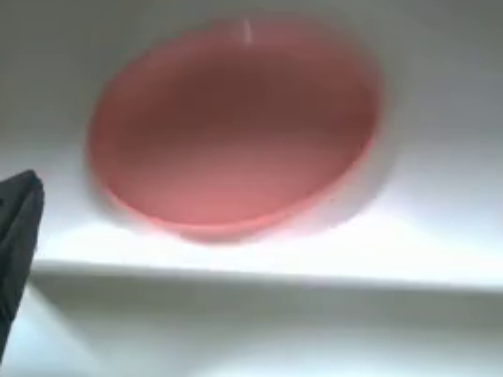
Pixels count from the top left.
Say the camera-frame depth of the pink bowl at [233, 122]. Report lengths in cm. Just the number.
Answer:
34.7
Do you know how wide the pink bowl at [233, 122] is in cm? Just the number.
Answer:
16.4
